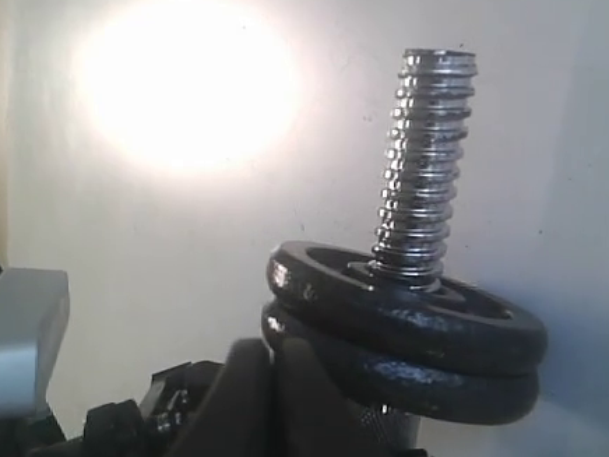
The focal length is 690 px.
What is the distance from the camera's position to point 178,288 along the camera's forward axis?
49.8 cm

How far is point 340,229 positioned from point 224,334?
14.1cm

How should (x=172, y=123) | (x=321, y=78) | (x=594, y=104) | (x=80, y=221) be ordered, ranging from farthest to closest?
(x=80, y=221) > (x=172, y=123) > (x=321, y=78) > (x=594, y=104)

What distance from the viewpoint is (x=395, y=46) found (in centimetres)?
29.7

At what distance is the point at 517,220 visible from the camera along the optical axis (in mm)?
246

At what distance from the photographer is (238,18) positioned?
16.32 inches

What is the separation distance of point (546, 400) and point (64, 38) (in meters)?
0.670

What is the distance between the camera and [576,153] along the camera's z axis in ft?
0.745

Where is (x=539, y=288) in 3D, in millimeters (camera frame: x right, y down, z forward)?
(79, 20, 238)

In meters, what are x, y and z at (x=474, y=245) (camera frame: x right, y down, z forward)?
(0.063, 0.006, 0.262)

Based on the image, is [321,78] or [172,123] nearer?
[321,78]

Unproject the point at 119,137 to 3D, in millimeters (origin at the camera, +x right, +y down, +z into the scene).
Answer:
(-163, -80, 600)

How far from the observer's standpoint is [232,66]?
1.379 ft

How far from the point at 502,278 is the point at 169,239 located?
1.016 ft

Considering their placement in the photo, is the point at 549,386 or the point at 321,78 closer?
the point at 549,386

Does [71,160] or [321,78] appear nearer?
[321,78]

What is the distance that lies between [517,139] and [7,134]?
955mm

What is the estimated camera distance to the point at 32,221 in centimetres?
91.0

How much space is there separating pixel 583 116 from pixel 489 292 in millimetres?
69

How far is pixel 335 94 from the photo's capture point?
33.3 cm

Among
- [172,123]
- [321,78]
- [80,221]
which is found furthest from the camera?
[80,221]

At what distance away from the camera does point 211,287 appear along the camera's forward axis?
44.9 centimetres

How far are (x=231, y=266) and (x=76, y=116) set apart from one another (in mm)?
381
